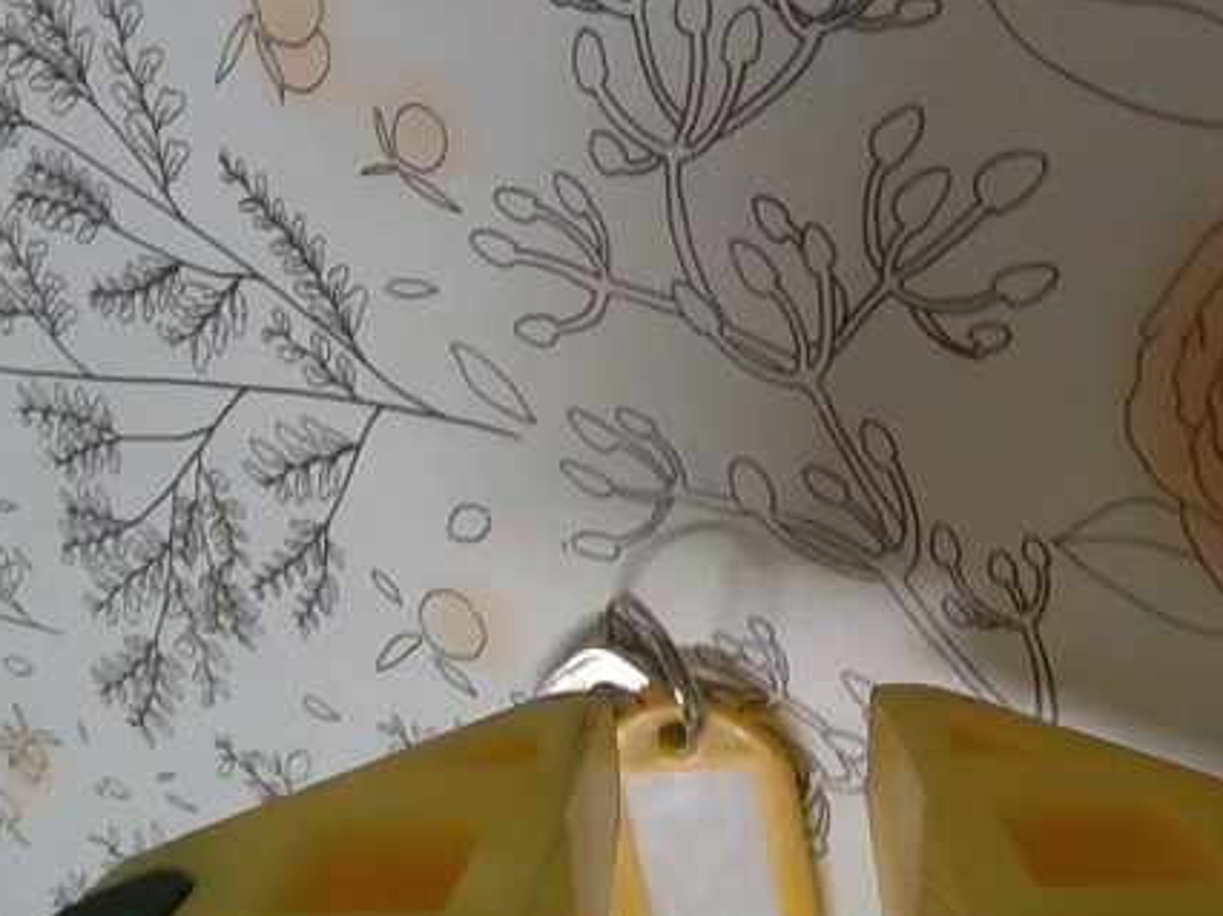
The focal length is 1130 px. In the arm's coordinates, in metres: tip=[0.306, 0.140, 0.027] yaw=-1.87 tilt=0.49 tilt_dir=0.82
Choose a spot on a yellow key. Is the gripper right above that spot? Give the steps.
Yellow key: pixel (704, 854)
Going straight down, the gripper lands at: (812, 647)
Gap right in the picture ≈ -0.012 m
Gap up in the picture ≈ -0.028 m
Picture right, in the arm's axes = (cos(yaw), sin(yaw)) = (cos(-1.87), sin(-1.87)) = (-0.295, -0.956)
Picture up, in the arm's axes = (-sin(yaw), cos(yaw)) = (0.956, -0.295)
Move = gap right × picture right + gap up × picture up = -0.012 × (-0.295, -0.956) + (-0.028) × (0.956, -0.295) = (-0.023, 0.020) m
Goal = tip + move = (0.306, 0.140) + (-0.023, 0.020) = (0.283, 0.160) m
Length of the move = √((-0.023)² + 0.020²) = 0.030 m
Lined up (within 0.02 m)? 0.030 ≥ 0.02, so no
